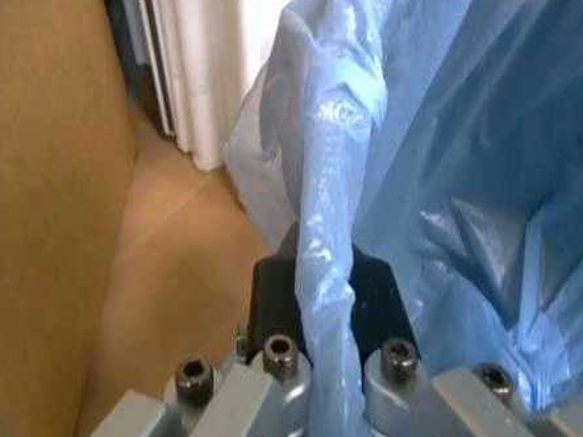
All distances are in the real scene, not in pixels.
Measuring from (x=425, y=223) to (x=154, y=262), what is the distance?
0.366 m

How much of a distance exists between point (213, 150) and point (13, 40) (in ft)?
0.934

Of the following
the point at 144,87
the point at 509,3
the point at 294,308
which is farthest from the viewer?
the point at 144,87

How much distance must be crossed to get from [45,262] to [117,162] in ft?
0.579

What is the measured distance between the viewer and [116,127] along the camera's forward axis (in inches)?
20.14

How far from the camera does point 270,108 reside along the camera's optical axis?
0.148 metres

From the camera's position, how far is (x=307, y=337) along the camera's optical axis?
9.6cm

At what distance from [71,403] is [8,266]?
15.2 centimetres

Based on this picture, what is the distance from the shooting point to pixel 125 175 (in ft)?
1.818

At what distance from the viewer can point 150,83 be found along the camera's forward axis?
663 mm

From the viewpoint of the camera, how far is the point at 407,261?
24.6 cm

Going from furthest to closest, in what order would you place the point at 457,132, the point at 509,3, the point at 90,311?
the point at 90,311
the point at 457,132
the point at 509,3

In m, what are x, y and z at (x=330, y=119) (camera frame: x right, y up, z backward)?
(0.009, 0.018, -0.104)

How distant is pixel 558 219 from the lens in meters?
0.224

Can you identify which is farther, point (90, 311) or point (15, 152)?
point (90, 311)

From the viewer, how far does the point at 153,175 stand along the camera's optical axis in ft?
1.919

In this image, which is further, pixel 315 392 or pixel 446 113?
pixel 446 113

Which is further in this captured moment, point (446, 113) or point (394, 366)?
point (446, 113)

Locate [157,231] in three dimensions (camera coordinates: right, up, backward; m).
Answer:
(-0.171, -0.012, -0.539)

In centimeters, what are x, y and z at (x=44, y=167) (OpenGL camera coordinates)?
(-21.0, 3.2, -35.6)

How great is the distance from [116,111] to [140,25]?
128 mm

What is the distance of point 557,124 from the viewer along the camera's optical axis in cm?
20.5

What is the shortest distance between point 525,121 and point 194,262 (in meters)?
0.389
